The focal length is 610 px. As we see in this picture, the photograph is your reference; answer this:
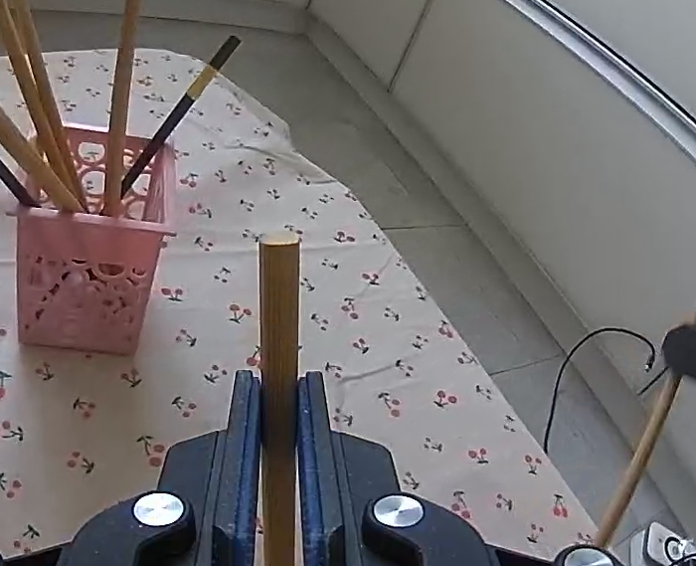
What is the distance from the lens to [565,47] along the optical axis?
82.4cm

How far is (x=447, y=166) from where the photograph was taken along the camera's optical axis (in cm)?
110.0

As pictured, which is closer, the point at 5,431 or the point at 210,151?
the point at 5,431

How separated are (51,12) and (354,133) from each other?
68.8 centimetres

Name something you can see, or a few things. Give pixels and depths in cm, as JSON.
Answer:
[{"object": "wooden chopstick", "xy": [280, 349], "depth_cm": 11.8}, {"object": "pink basket", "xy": [94, 280], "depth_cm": 27.9}]

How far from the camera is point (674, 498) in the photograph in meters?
0.753

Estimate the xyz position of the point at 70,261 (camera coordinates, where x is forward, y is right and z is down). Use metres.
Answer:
(0.266, -0.129, -0.009)

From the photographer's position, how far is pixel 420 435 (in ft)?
1.216

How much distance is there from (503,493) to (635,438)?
22.69 inches

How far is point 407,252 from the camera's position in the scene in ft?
3.174

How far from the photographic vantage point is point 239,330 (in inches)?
14.66

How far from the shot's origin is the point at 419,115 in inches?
43.68

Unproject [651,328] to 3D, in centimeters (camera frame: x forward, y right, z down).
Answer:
(76.6, 41.6, 6.7)

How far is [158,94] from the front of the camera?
1.688ft

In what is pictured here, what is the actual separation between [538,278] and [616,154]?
24.9cm

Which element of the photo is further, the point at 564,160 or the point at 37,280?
the point at 564,160

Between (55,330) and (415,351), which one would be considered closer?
(55,330)
